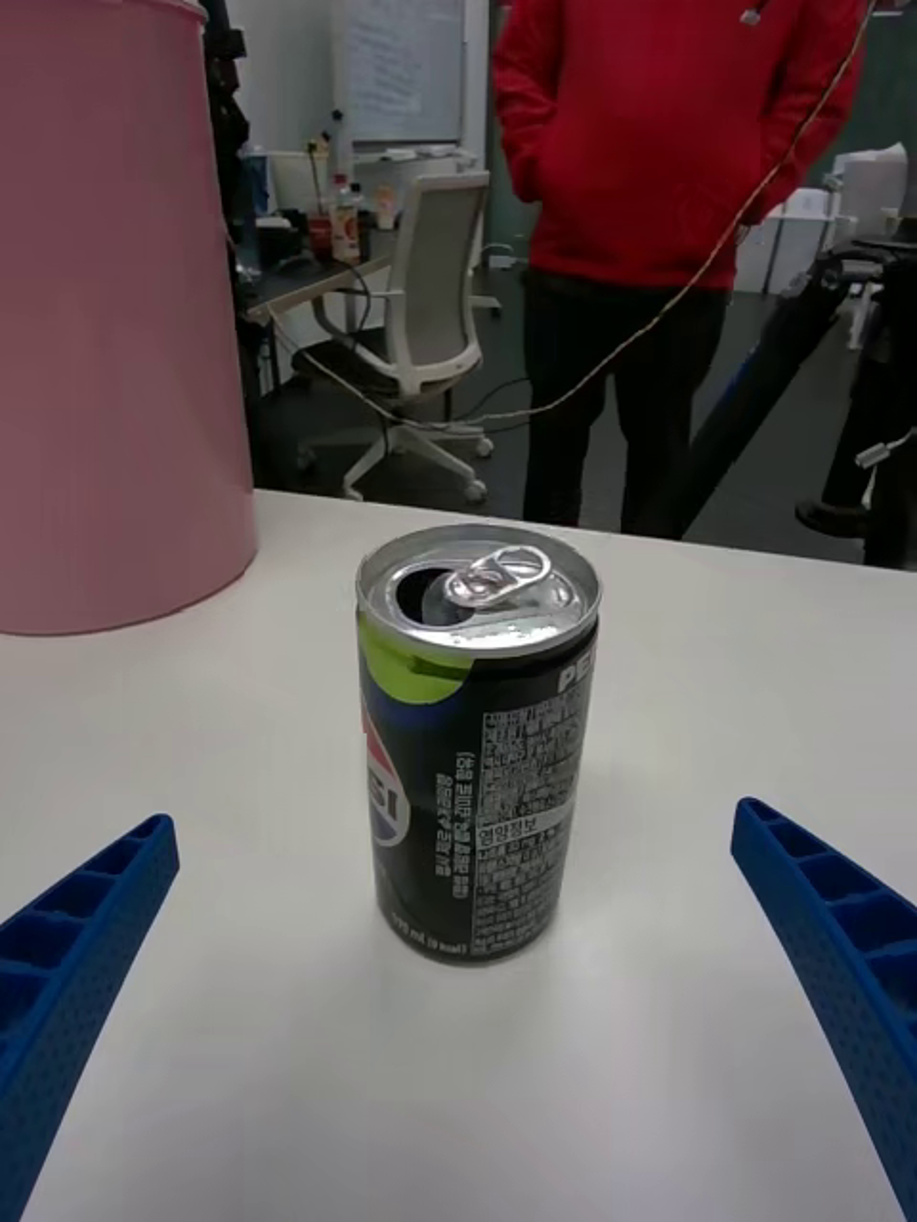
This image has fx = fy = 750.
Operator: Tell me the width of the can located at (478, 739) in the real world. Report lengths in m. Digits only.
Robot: 0.05
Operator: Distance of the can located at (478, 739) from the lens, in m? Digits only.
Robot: 0.15
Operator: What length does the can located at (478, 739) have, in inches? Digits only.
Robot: 4
